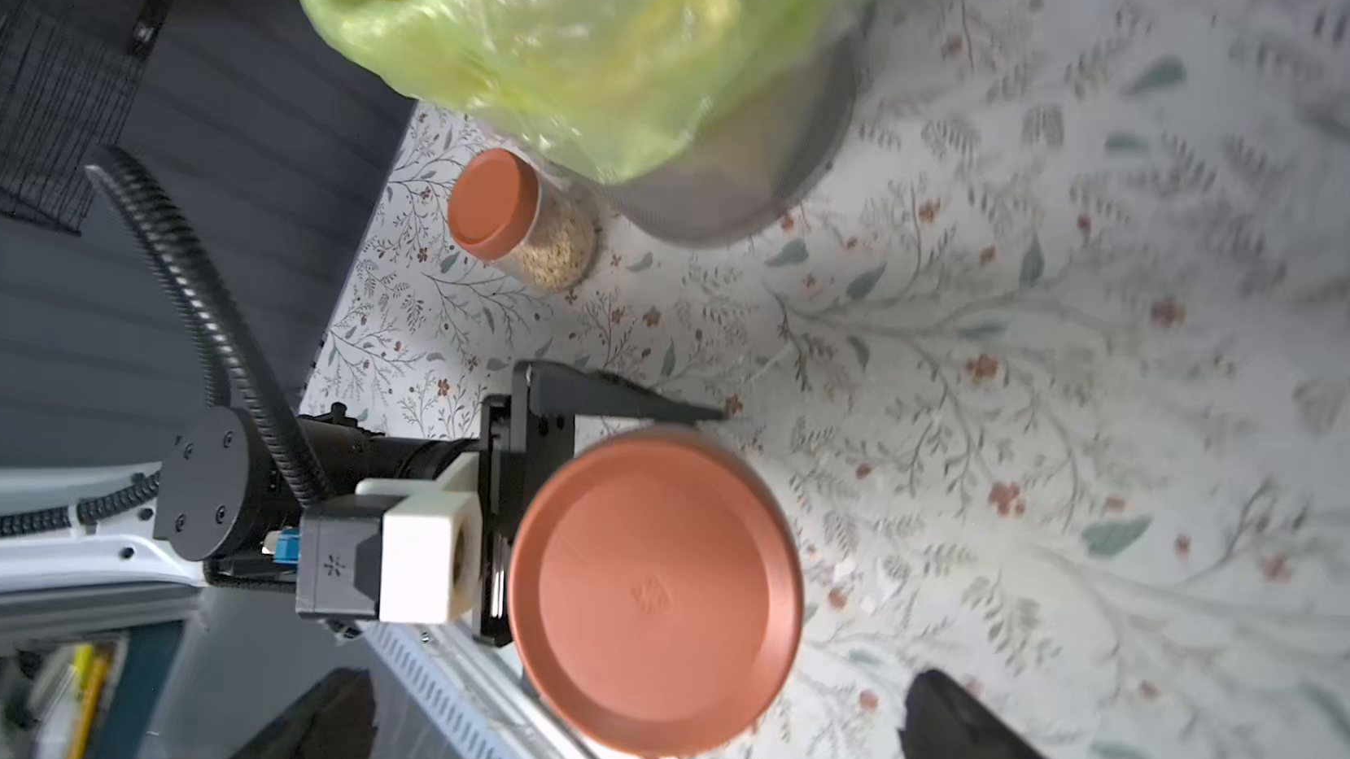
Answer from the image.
Please state how far the jar at pixel (517, 221) has to travel left/right, up/down and forward/back, in directions relative to the camera, to get to the terracotta lid at pixel (653, 567). 100 mm right, 168 mm down, 277 mm back
Is the gripper opening of 200 mm wide enough to fit around the jar at pixel (517, 221)? Reply YES or NO. YES
Is the terracotta lid at pixel (653, 567) thinner than 100 mm in width? Reply YES or NO. YES
